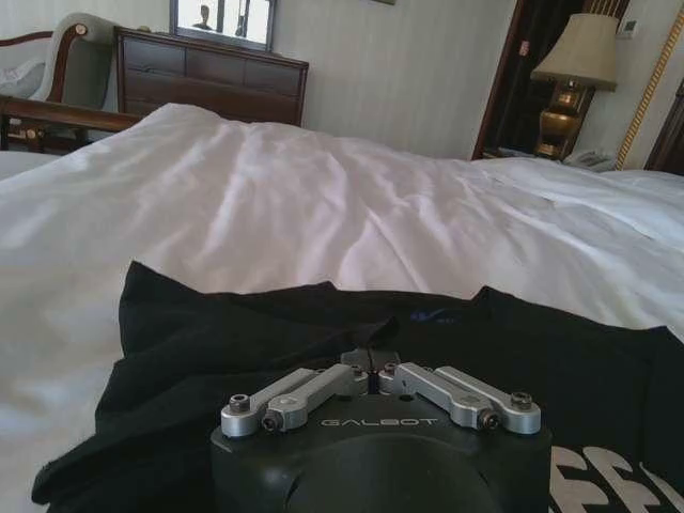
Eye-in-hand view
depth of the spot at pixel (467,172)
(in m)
1.38 m
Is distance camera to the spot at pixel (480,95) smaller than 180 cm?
no
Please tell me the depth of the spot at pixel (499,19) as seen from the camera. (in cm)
325 cm
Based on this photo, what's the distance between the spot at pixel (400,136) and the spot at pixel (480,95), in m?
0.74 m
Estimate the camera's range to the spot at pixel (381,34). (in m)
3.16 m
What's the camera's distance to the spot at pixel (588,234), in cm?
78 cm
